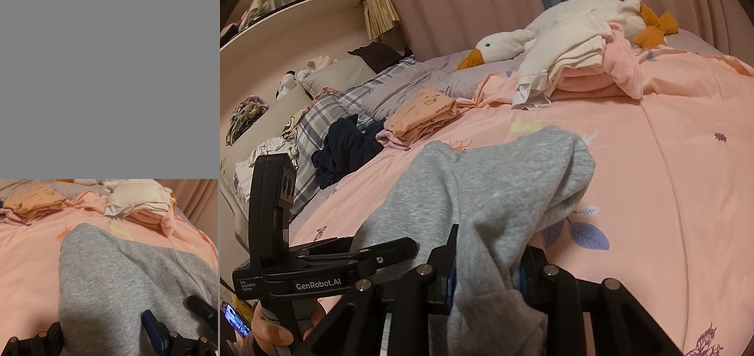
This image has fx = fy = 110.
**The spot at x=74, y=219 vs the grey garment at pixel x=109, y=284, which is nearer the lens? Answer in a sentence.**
The grey garment at pixel x=109, y=284 sits closer.

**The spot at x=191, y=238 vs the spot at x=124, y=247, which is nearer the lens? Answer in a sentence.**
The spot at x=124, y=247 sits closer.

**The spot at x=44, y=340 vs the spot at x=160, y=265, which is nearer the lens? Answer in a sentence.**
The spot at x=44, y=340 sits closer.

